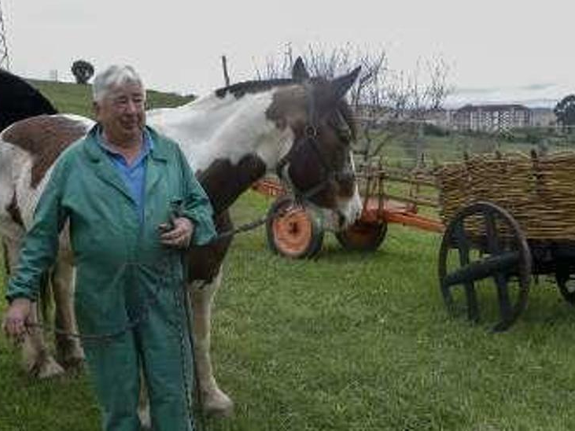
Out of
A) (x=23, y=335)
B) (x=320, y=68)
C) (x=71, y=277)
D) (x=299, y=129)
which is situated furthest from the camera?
(x=320, y=68)

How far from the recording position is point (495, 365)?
19.0ft

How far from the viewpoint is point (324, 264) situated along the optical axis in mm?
9388

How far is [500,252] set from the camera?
657 centimetres

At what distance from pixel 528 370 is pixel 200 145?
2720 millimetres

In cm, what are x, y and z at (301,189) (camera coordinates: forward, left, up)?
(433, -7, 13)

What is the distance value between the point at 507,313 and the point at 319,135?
2.98 m

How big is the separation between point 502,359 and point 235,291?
2.91 metres

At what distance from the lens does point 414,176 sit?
30.8 ft

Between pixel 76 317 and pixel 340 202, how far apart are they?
1.70m

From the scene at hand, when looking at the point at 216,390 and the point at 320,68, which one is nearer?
the point at 216,390

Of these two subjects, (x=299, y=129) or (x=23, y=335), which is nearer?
(x=23, y=335)

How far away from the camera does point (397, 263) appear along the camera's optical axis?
9.68m

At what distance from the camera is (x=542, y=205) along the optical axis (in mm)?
6353

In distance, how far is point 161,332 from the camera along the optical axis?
3.02 meters

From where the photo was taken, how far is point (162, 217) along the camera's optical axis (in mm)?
2899

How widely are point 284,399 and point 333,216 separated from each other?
1.23 meters

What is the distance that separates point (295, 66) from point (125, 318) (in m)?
1.88

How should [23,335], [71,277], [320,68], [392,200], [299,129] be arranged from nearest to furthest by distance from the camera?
[23,335]
[299,129]
[71,277]
[392,200]
[320,68]

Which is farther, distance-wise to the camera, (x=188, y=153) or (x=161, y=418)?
(x=188, y=153)

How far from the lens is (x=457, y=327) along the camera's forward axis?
670 centimetres

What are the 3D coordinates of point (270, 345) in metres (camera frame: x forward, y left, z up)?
(6.21, 0.12, -0.91)

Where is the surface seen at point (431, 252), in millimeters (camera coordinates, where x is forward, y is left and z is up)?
(10831, -1735, -451)
